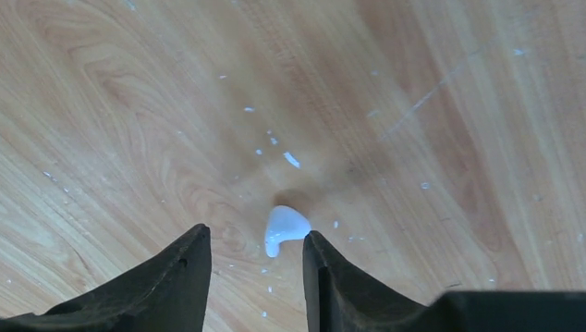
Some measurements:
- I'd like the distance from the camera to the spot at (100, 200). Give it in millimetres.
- Around 170 mm
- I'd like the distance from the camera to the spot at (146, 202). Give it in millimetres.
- Around 170 mm
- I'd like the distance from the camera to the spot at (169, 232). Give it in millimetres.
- Around 179 mm
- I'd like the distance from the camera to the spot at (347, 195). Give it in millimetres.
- Around 165 mm
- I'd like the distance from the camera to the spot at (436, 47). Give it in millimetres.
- Around 131 mm
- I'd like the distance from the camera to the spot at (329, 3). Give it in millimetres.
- Around 124 mm
